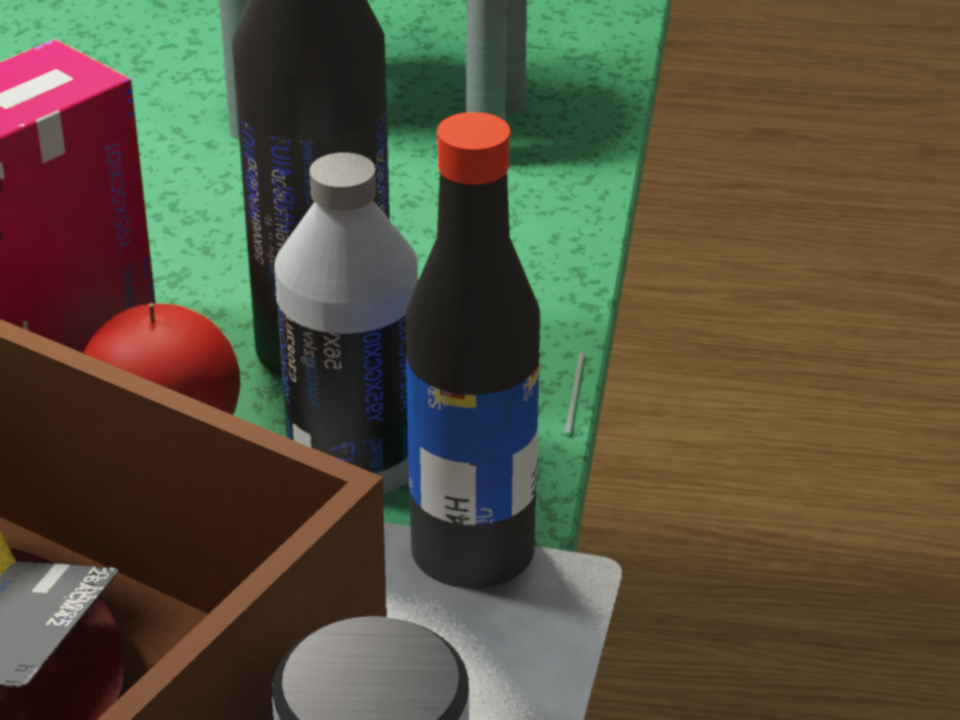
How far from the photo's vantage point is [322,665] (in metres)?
0.779

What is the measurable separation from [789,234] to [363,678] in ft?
6.936

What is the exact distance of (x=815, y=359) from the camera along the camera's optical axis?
2.585 m

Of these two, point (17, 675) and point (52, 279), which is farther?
point (52, 279)

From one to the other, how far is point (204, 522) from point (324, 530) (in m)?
0.112

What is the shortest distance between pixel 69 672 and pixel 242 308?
1.001 feet

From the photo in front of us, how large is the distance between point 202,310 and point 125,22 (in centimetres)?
36.0

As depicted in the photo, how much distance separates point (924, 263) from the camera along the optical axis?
2759 mm

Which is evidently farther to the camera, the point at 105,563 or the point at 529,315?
the point at 105,563

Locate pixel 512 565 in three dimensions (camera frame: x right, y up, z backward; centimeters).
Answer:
(1.5, -9.7, -97.5)

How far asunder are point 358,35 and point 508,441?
22.0 centimetres

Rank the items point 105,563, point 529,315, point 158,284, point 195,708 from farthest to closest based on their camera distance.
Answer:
point 158,284 > point 105,563 > point 529,315 > point 195,708

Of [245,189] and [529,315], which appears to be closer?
[529,315]

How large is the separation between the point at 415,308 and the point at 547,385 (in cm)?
21.4

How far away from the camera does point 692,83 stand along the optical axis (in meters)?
3.155

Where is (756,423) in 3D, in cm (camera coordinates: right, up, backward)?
(33.2, -7.6, -248.0)

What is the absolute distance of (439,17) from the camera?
1447mm

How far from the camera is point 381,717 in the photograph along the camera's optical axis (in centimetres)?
75.8

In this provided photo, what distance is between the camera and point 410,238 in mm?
1220

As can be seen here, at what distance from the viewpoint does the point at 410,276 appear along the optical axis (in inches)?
38.38

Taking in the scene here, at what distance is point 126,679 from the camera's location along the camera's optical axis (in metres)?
0.922

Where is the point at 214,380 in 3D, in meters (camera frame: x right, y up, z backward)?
(-0.131, -0.010, -1.018)

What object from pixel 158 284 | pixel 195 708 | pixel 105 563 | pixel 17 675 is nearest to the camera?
pixel 195 708
